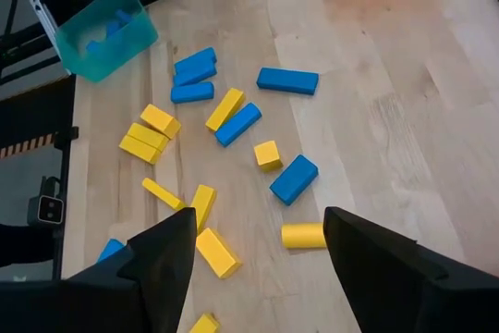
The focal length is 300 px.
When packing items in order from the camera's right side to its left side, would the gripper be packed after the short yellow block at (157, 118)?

no

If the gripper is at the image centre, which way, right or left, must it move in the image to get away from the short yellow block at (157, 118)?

right

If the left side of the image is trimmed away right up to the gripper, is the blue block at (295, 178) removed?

no

